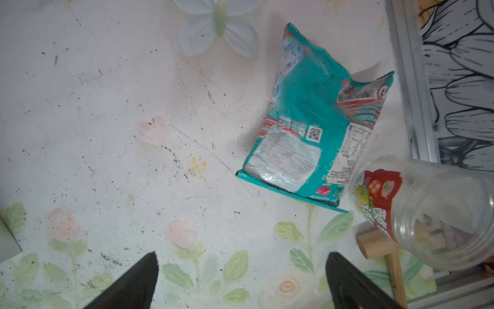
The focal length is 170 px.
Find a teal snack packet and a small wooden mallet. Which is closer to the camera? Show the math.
Teal snack packet: at (307, 125), depth ≈ 15.7 cm
Small wooden mallet: at (374, 247), depth ≈ 20.9 cm
Comparison: 15.7 < 20.9
Closer to the camera: teal snack packet
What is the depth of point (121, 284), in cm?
7.0
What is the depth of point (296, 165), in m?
0.17
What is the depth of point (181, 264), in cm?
24.0
